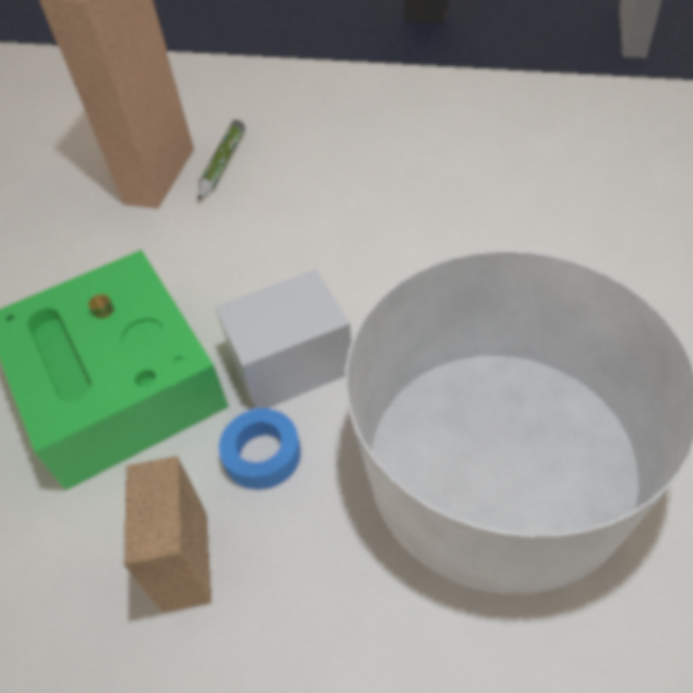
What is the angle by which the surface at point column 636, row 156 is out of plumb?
90°

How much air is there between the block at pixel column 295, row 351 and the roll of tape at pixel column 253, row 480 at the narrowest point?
0.4 inches

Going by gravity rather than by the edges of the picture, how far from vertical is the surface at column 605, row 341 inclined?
5°

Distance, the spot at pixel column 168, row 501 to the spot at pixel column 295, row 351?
5.6 inches

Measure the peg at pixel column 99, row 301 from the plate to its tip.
0.4 inches

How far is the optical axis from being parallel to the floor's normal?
39°

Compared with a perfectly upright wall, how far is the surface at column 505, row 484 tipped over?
90°

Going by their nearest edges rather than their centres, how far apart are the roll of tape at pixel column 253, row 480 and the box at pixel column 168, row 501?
1.1 inches

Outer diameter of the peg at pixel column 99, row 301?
0.6 inches

